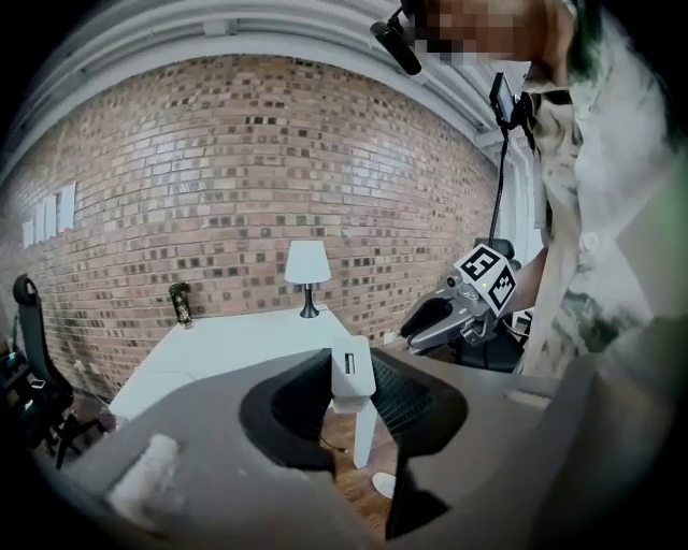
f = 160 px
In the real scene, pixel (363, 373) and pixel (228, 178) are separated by 36 in, point to point.
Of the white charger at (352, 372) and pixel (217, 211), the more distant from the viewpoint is pixel (217, 211).
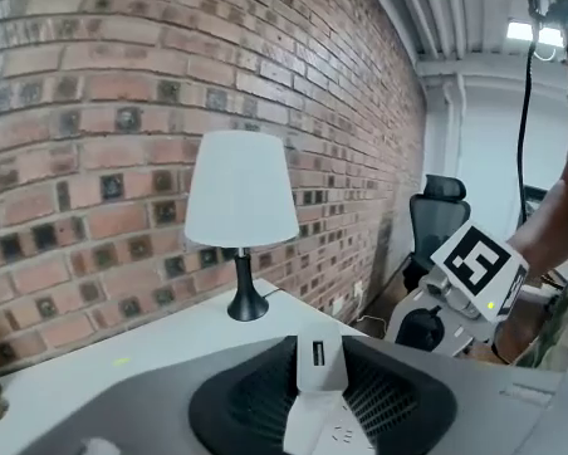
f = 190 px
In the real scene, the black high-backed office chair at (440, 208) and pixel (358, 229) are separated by 23 in, point to point.
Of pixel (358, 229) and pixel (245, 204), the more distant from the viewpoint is pixel (358, 229).
